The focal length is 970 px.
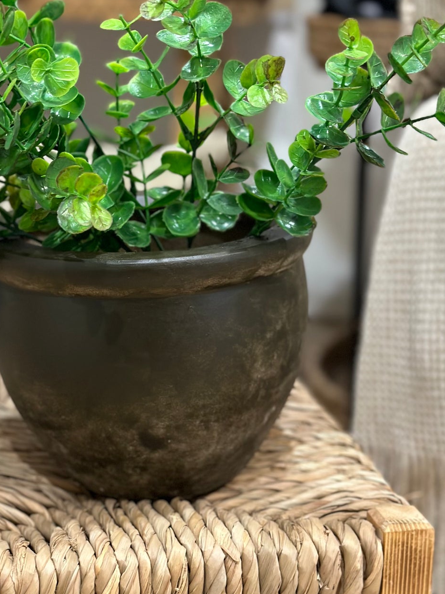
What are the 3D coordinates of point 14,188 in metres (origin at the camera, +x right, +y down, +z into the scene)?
(-0.12, -0.06, 0.58)

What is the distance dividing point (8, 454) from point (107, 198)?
21 cm

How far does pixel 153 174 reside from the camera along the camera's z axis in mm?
585

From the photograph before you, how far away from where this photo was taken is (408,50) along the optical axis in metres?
0.50

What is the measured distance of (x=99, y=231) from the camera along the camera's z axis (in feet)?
1.79

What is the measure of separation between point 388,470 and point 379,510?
25 cm

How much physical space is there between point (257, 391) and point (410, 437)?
0.83 ft

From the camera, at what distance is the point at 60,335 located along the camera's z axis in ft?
1.72

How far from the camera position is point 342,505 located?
55cm

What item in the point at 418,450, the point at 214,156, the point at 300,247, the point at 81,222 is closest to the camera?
the point at 81,222

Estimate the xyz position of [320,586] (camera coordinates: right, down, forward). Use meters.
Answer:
(0.05, 0.15, 0.52)

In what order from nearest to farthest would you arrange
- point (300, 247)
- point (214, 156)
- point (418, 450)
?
point (300, 247) → point (418, 450) → point (214, 156)

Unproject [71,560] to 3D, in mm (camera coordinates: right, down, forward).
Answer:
(-78, 136, 493)

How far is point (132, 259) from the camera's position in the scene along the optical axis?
1.65 ft

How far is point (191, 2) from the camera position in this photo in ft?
1.67

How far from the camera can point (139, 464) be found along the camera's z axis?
55cm

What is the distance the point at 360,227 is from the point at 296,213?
1032 mm

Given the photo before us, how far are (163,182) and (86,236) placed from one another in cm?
49

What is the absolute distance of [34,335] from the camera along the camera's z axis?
534 millimetres

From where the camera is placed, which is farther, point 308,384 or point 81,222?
point 308,384

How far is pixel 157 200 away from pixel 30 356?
0.12m

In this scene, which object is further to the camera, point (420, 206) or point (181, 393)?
point (420, 206)

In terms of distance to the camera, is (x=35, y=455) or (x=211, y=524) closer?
(x=211, y=524)
